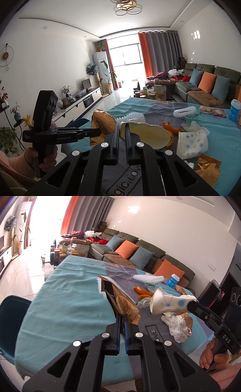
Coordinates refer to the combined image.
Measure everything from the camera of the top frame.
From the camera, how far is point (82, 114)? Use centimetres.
212.9 cm
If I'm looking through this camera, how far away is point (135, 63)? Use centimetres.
384.2 cm
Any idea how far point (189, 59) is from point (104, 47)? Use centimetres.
337.9 cm
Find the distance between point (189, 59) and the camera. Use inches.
89.5 in
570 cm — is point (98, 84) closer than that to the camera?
Yes
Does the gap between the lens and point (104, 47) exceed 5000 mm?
No
